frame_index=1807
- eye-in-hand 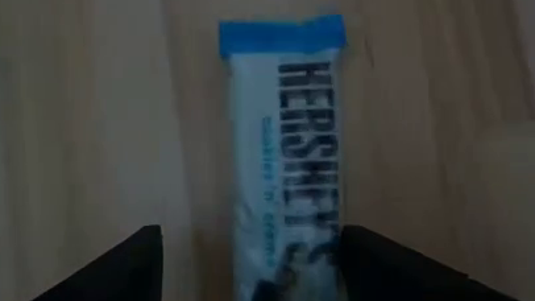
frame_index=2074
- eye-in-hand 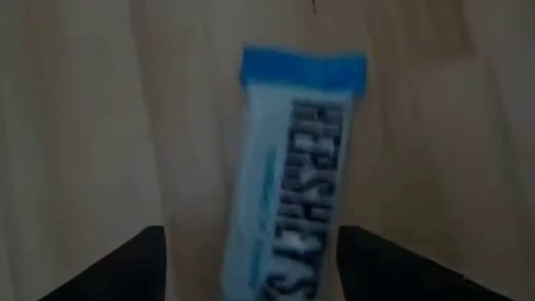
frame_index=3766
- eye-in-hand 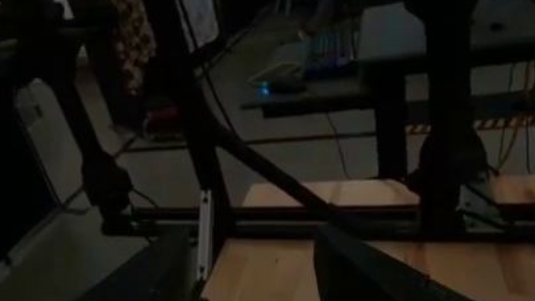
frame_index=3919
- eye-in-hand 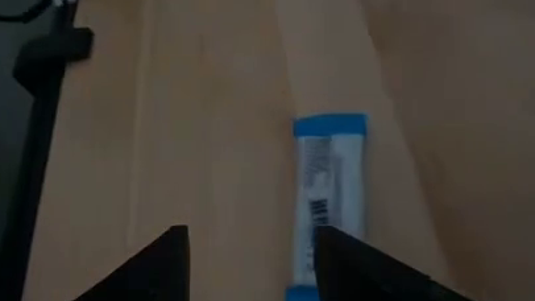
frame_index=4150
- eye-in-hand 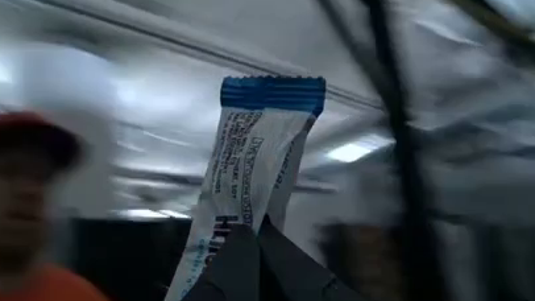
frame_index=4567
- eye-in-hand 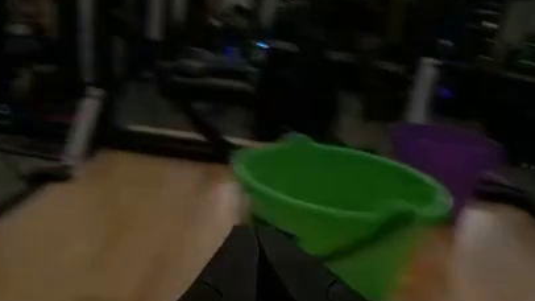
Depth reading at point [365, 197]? 41.0 cm
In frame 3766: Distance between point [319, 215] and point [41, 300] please 182.2 cm
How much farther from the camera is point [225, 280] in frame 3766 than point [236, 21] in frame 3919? 42.5 cm
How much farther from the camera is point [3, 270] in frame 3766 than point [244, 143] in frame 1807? 210.9 cm
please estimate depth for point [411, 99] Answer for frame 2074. 12.3 cm
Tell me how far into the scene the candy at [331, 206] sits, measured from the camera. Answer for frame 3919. 17.9 cm
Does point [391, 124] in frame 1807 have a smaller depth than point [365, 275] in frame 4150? yes
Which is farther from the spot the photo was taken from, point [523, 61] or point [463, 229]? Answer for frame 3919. point [523, 61]
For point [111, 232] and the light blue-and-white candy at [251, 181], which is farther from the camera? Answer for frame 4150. point [111, 232]
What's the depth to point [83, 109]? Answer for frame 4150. 287.7 cm
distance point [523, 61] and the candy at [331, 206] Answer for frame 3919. 11.6 cm
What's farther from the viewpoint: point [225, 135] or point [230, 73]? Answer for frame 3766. point [230, 73]
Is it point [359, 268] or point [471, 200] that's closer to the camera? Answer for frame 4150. point [359, 268]
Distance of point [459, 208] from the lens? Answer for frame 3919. 18.1 cm
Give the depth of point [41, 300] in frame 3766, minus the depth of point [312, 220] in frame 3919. 177.2 cm
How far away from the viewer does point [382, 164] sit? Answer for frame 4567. 40.7 cm
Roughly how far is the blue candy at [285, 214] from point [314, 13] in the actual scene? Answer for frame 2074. 5.9 cm
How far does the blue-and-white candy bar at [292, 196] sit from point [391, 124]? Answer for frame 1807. 3.3 cm
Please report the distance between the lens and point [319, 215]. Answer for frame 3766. 73.1 cm
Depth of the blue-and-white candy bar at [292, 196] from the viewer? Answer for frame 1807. 10.8 cm
